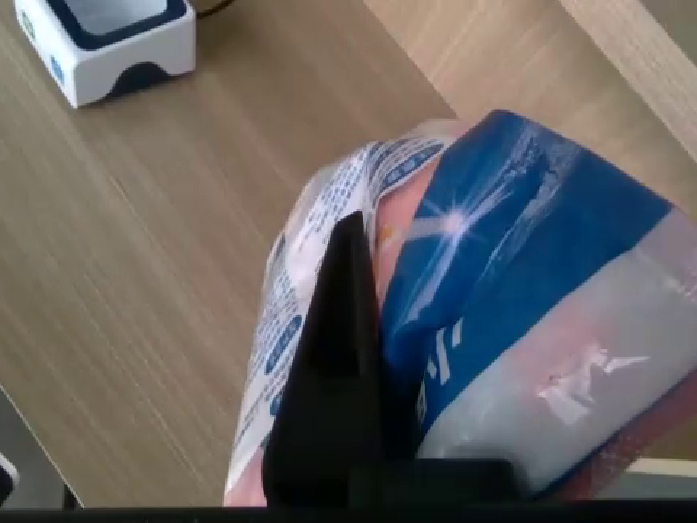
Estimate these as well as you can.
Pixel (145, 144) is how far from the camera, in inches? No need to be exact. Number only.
16
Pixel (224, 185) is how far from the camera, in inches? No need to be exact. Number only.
16
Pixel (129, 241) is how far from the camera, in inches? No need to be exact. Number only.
14
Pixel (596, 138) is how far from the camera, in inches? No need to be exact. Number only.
16
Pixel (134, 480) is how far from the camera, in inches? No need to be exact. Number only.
12
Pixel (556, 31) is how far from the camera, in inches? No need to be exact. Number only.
16
